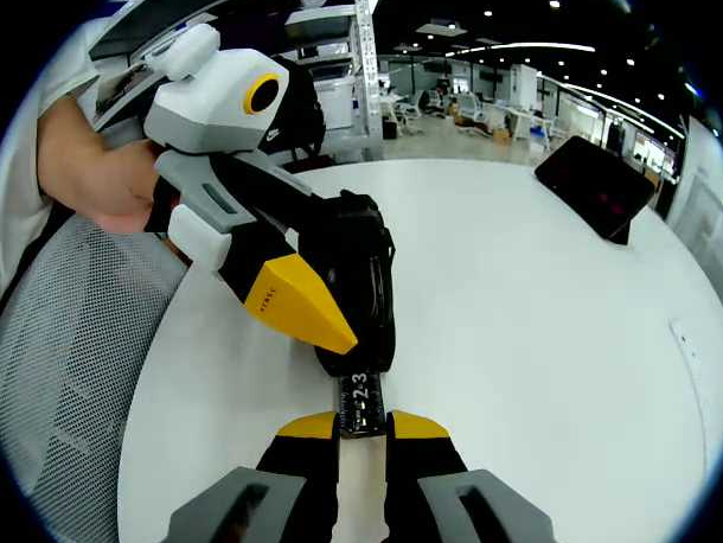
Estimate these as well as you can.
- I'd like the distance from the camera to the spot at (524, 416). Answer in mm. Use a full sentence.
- The spot at (524, 416) appears at a camera distance of 110mm.
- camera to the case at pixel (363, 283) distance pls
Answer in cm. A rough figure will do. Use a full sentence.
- Along the camera's viewing axis, the case at pixel (363, 283) is 12cm out.
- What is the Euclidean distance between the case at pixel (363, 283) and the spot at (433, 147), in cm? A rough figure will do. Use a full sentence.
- From the case at pixel (363, 283) to the spot at (433, 147) it is 333cm.
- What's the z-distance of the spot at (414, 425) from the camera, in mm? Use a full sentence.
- The spot at (414, 425) sits 83mm from the camera.
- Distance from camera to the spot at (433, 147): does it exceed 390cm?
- nope
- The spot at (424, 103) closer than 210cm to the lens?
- nope
